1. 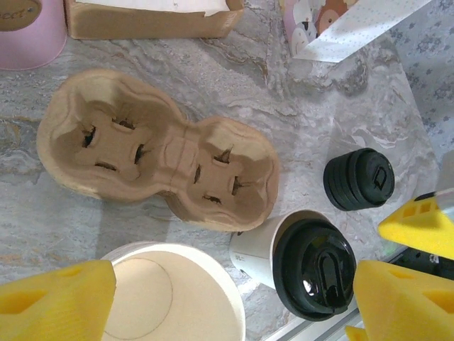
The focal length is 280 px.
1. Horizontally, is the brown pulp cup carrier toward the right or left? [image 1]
left
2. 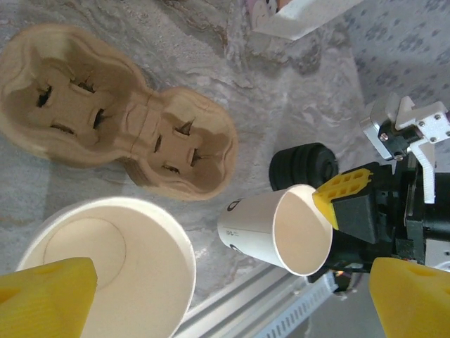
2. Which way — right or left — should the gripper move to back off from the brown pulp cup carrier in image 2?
right
